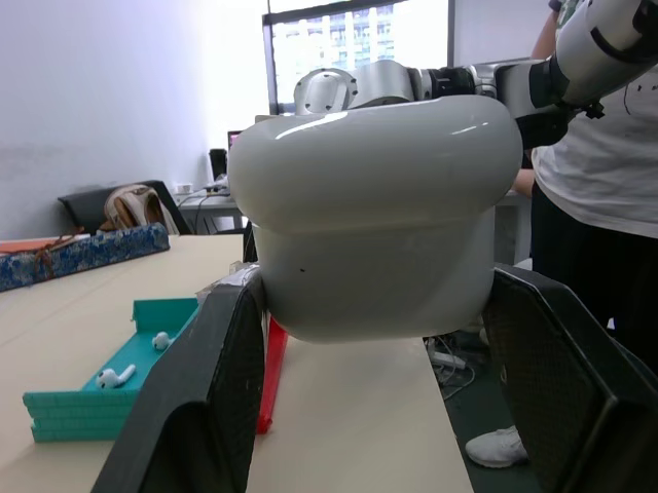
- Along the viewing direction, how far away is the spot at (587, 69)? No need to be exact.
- The distance from the camera to the spot at (587, 69) is 27 cm.
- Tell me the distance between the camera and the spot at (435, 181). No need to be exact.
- From the lens, the spot at (435, 181) is about 7 cm away.
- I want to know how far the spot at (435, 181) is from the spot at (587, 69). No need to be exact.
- The vector from the spot at (435, 181) to the spot at (587, 69) has a length of 28 cm.
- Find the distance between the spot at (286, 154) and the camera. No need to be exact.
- The spot at (286, 154) lies at roughly 7 cm from the camera.
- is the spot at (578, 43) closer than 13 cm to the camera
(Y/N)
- N
